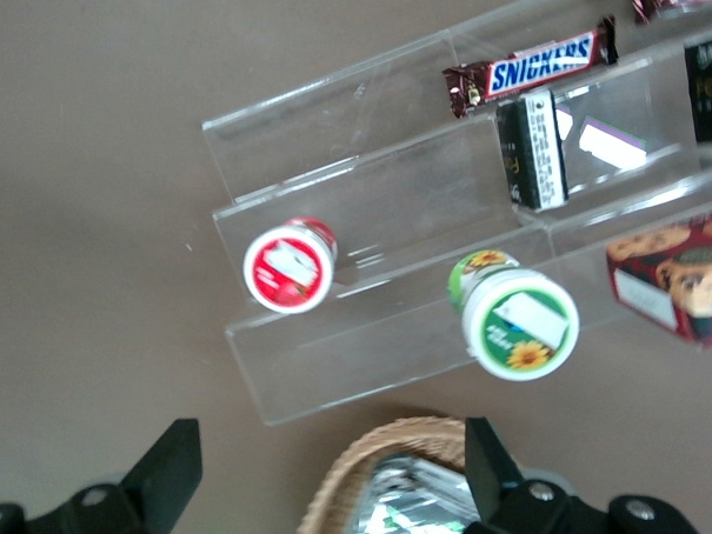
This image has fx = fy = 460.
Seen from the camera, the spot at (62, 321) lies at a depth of 48.1 cm.
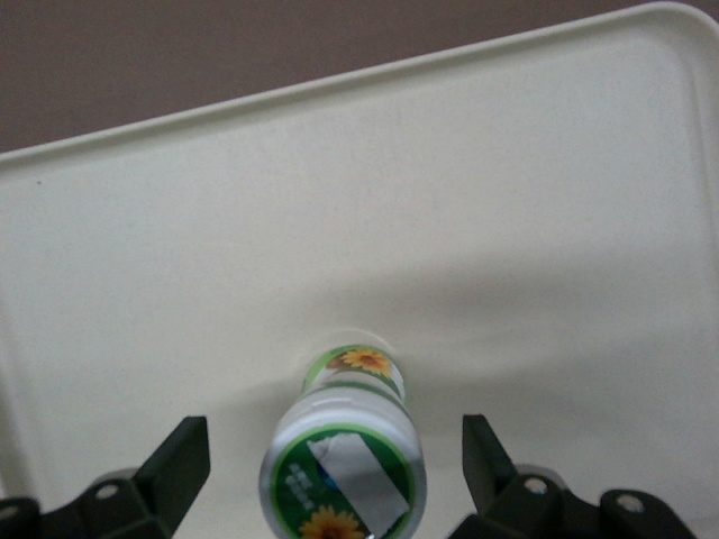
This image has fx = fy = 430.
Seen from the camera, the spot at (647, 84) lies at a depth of 20.2 cm.
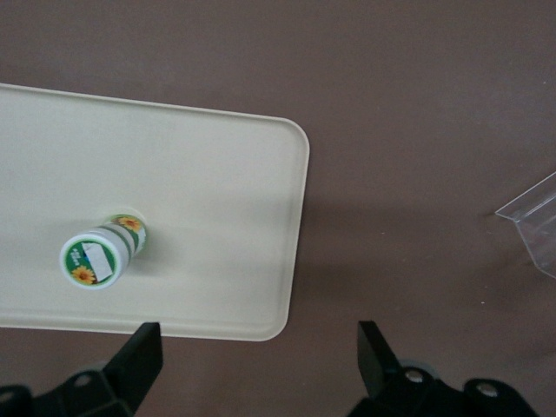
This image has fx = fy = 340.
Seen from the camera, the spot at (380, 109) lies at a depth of 37.4 cm.
